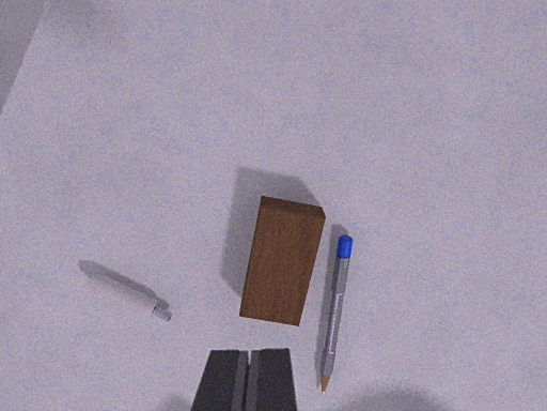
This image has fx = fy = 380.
The spot at (369, 143) is at a depth of 0.20 m.
The plug located at (125, 295) lies at roughly 0.21 m from the camera.
The 3D distance between the plug located at (125, 295) and the pencil located at (334, 308) comes to 0.12 m.
The actual distance between the block located at (281, 260) and the spot at (506, 334) is close to 0.15 m.
Along the camera's viewing axis, the block located at (281, 260) is 0.19 m out.
The pencil located at (334, 308) appears at a camera distance of 0.22 m.
